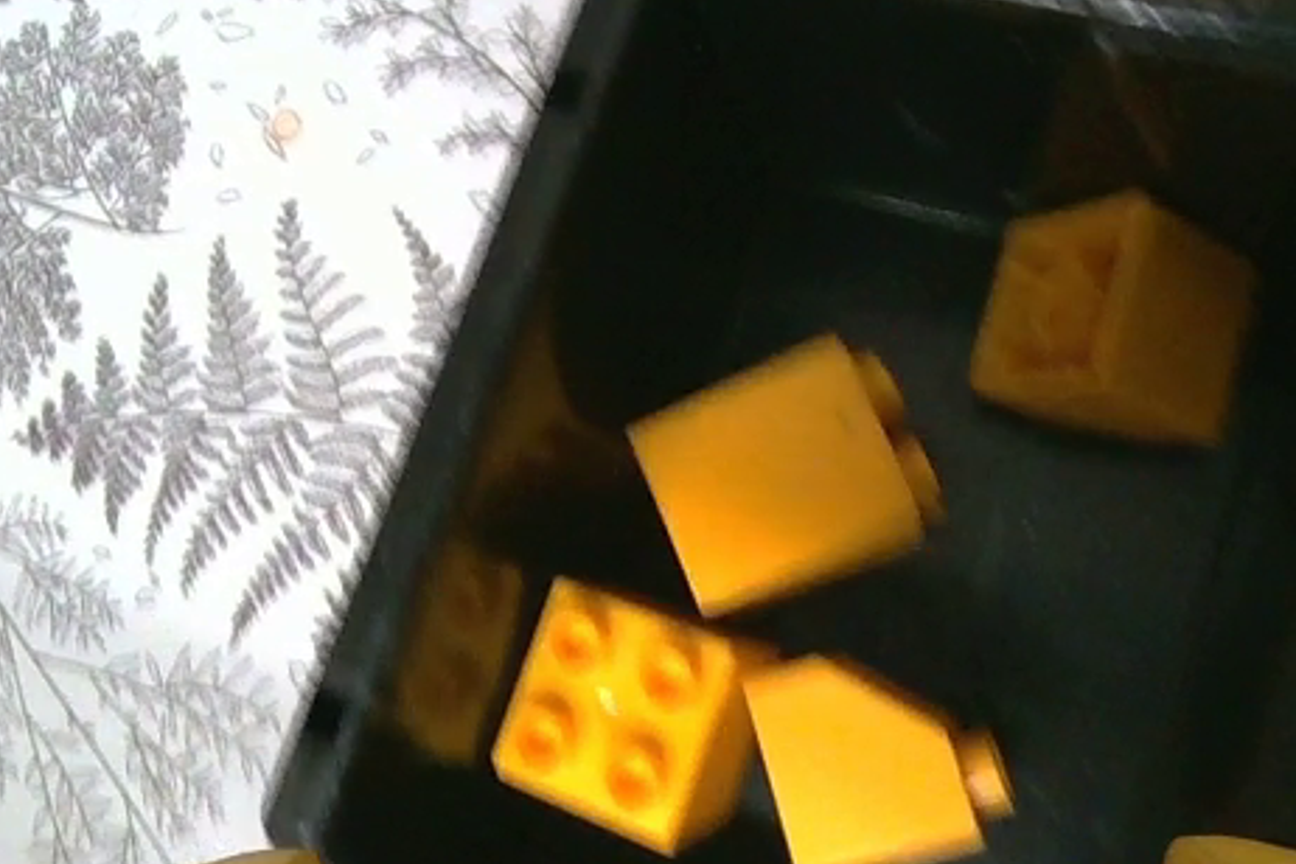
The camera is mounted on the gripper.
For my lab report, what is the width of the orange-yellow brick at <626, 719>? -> 4.0 cm
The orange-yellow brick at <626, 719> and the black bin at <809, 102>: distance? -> 10.3 cm
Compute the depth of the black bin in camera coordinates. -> 17.9 cm
